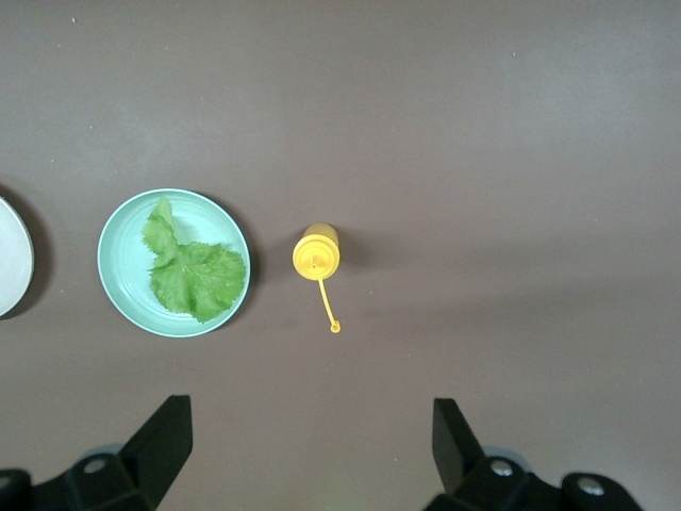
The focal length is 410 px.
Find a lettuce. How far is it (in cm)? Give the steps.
Location: (197, 277)
Opposite edges: (143, 236), (231, 304)
Size in pixels = sqrt((231 - 143)^2 + (304 - 236)^2) = 111 px
Actual size ≈ 14.6 cm
Depth = focal length * actual size / size in pixels = 410 * 14.6 / 111 = 53.9 cm
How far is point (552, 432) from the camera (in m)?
0.616
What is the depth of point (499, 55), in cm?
51.0
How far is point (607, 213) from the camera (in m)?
0.552
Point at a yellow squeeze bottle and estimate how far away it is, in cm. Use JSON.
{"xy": [315, 252], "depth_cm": 40.7}
